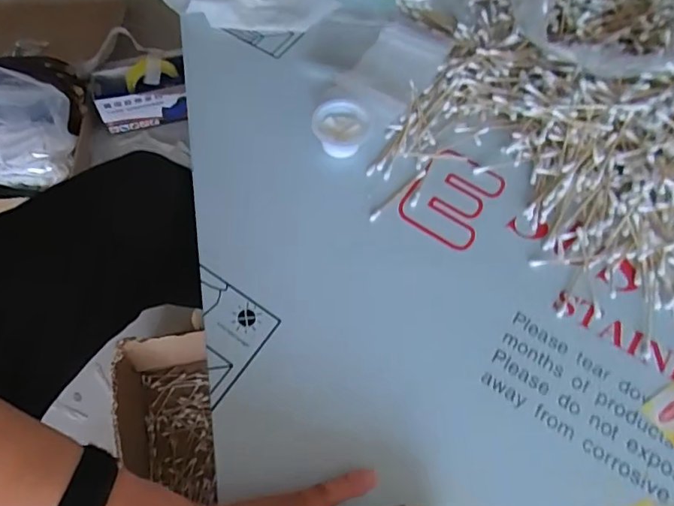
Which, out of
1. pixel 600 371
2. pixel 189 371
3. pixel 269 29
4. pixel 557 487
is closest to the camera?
pixel 557 487

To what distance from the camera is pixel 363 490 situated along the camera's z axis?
344 millimetres

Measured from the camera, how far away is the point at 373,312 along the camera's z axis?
413 mm

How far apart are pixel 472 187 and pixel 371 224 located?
102mm

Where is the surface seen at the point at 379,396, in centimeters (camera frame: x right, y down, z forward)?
(3.1, 10.7, 39.0)

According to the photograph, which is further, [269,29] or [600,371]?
[269,29]

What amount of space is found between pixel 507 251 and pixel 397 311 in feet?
0.360

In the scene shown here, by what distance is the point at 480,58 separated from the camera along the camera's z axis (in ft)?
1.659

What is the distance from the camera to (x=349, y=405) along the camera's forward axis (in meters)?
0.385

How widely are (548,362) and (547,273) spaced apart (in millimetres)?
73

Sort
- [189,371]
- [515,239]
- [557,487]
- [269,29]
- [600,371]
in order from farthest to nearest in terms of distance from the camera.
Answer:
1. [189,371]
2. [269,29]
3. [515,239]
4. [600,371]
5. [557,487]

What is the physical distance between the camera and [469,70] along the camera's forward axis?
1.655 ft

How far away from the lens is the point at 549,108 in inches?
18.12

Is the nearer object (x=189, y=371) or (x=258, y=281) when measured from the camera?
(x=258, y=281)

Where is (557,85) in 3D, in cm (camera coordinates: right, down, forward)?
(19.8, -15.1, 47.2)

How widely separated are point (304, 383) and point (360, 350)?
50 mm

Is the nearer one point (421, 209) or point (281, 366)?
point (281, 366)

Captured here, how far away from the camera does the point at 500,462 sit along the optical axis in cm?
37.2

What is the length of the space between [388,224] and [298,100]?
15.8cm

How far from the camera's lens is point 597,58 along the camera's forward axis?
1.521 feet

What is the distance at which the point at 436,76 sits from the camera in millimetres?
503

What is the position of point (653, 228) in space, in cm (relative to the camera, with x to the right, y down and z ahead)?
(26.3, -2.1, 44.8)

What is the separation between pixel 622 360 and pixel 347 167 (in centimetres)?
26.7
